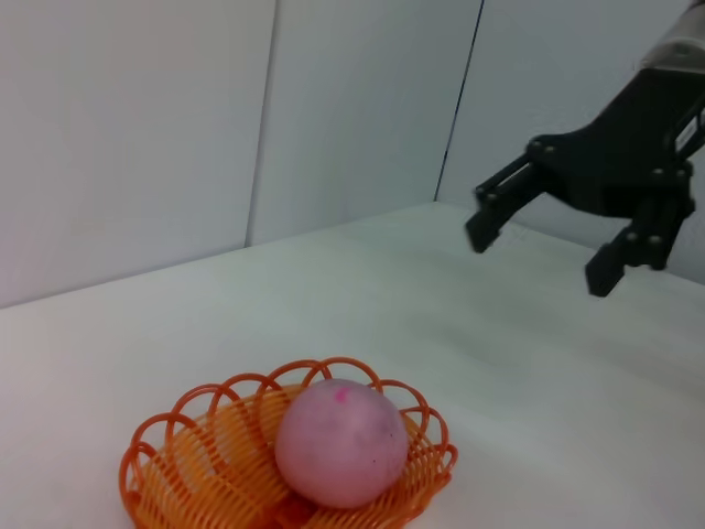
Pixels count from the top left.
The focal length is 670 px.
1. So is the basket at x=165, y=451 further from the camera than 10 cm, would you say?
yep
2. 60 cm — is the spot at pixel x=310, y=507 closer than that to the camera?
yep
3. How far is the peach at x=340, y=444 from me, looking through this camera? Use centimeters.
about 30.4 cm
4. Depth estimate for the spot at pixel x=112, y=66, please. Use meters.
about 0.466 m
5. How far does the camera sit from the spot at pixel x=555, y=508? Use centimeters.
about 36.2 cm
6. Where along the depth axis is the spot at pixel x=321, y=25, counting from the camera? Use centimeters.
about 62.5 cm
